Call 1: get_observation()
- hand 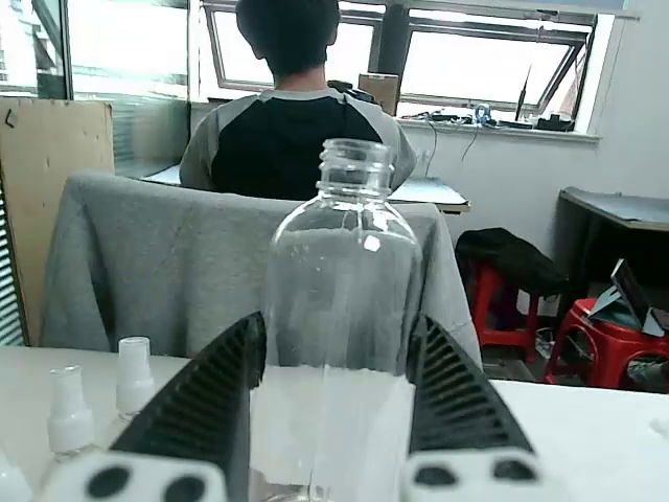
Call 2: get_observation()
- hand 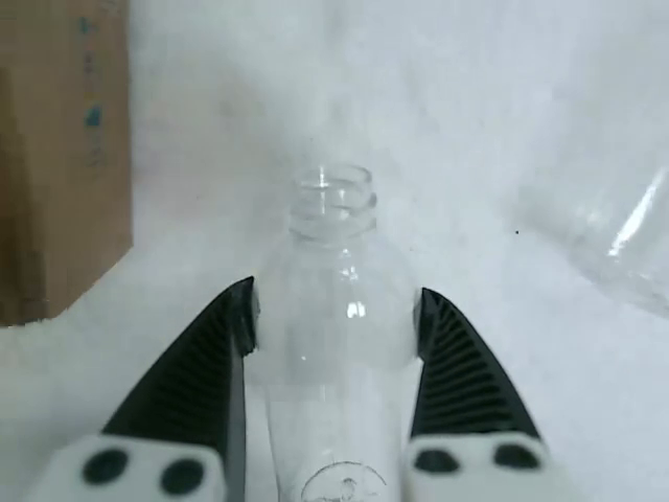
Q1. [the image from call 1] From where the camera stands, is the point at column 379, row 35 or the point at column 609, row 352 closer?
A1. The point at column 609, row 352

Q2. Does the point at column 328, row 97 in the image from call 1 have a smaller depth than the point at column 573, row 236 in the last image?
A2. No

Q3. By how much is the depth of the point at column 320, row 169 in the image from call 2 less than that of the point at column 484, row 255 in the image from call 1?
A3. 1.96m

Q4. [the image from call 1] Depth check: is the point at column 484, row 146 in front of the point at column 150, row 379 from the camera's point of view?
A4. No

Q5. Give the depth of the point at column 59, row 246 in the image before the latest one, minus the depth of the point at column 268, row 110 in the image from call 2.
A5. 0.49m

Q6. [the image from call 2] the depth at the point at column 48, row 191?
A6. Roughly 0.11m

